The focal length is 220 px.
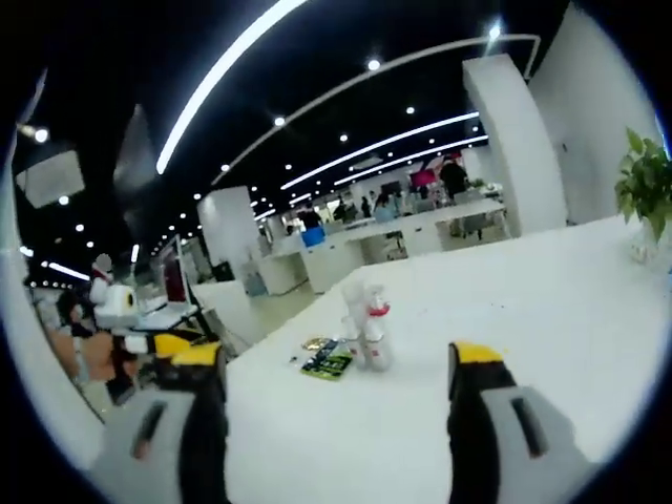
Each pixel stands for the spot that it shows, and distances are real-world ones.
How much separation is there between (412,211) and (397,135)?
1850mm

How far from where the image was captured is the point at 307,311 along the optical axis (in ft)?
2.75

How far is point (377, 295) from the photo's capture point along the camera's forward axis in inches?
15.90

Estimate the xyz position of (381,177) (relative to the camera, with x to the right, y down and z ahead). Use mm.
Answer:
(1052, -1688, 4963)

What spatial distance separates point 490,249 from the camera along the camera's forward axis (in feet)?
2.63

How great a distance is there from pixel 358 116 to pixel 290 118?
1.41m

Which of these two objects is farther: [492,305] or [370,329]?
[492,305]

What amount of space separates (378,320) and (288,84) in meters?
2.90

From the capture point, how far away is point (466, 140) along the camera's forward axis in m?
4.44

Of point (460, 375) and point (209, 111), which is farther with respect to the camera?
point (209, 111)

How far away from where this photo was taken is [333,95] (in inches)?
94.11

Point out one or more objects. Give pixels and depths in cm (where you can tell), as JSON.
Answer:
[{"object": "bottles", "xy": [368, 324], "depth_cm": 39.0}, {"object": "potted plant", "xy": [646, 189]}]

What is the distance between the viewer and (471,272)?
674 millimetres

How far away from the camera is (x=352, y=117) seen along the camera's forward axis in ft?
11.30

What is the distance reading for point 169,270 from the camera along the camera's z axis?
66.0cm

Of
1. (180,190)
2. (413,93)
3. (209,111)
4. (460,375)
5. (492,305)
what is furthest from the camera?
(180,190)

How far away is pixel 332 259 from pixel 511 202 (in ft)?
8.02

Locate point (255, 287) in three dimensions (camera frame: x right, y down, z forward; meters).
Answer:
(-1.592, 0.743, 4.053)
